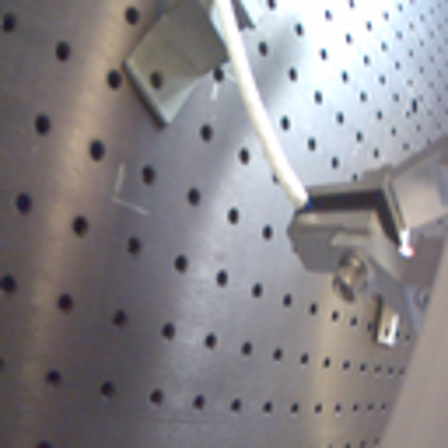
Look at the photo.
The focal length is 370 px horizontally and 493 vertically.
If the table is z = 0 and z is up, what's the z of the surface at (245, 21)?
Relative to the table, the height of the surface at (245, 21) is 0.9 inches.
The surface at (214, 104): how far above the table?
The surface at (214, 104) is 0.0 inches above the table.
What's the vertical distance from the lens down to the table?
The lens's height over the table is 5.9 inches.
